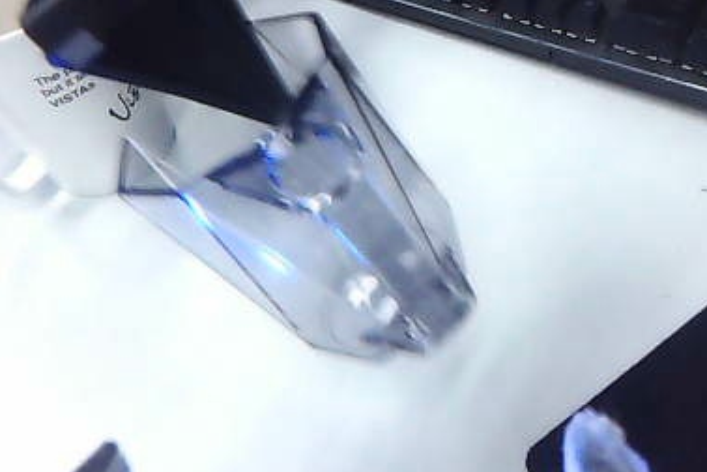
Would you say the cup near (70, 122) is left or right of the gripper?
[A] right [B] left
B

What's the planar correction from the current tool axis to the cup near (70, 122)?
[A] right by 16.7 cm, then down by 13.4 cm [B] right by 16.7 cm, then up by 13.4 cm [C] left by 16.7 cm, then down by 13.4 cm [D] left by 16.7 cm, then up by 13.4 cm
C

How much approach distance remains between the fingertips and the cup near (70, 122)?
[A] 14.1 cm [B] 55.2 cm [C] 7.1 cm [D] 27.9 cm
D

